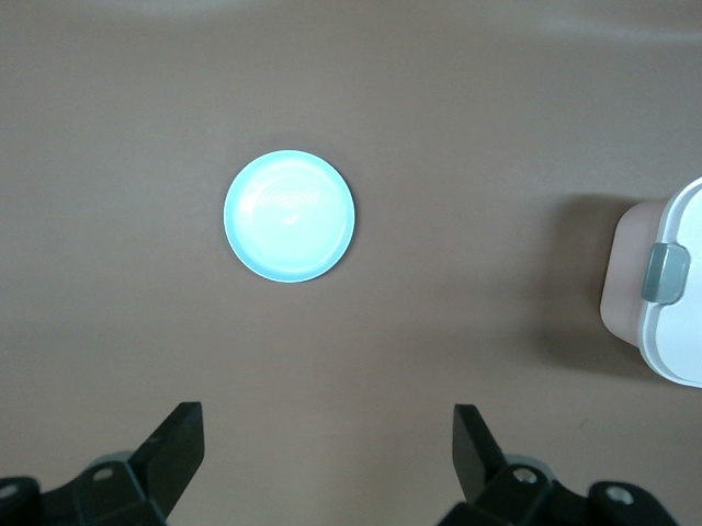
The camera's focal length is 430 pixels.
The true width of the light blue plate near (289, 216) is 190 mm.
The light blue plate near (289, 216) and the white box near (671, 329) differ in depth, and the closer of them is the white box.
